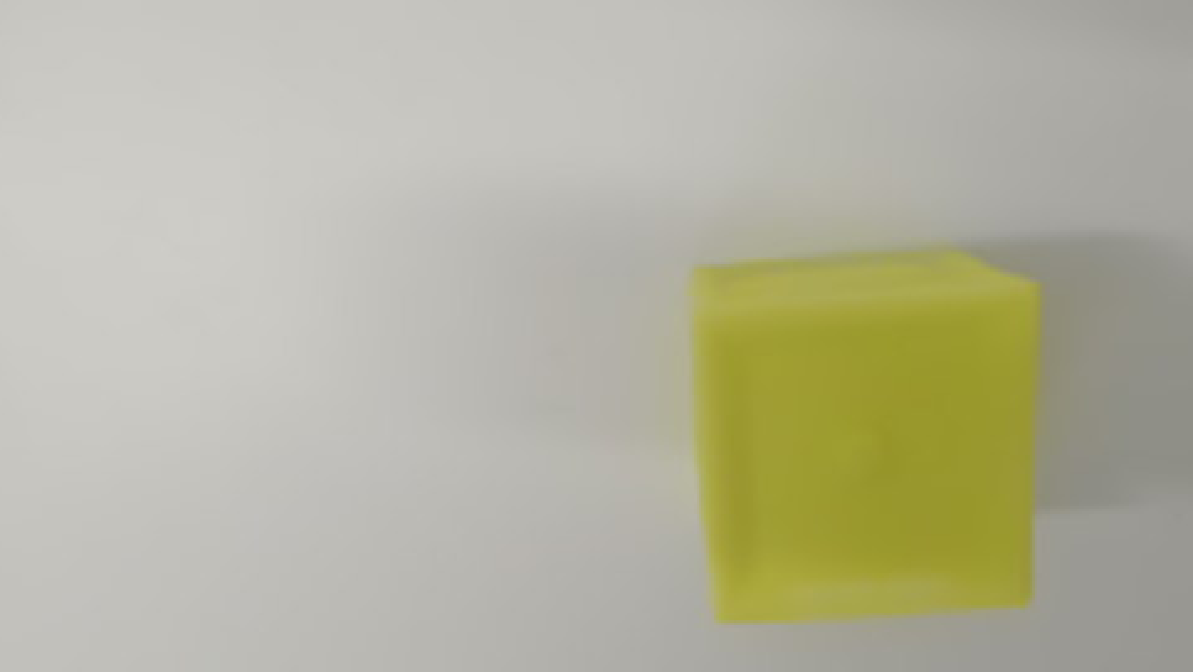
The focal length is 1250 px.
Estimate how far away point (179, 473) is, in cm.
26.0
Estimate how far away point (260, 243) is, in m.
0.246
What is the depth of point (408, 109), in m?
0.238
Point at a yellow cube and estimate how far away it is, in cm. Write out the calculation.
Pixel: (865, 384)
Opposite edges: (697, 439), (1033, 430)
Span in the image = sqrt((1033 - 697)^2 + (439 - 430)^2) = 336 px
Physical span: about 5.5 cm
Depth = focal length * physical span / span in the image = 1250 * 5.5 / 336 = 20.5 cm
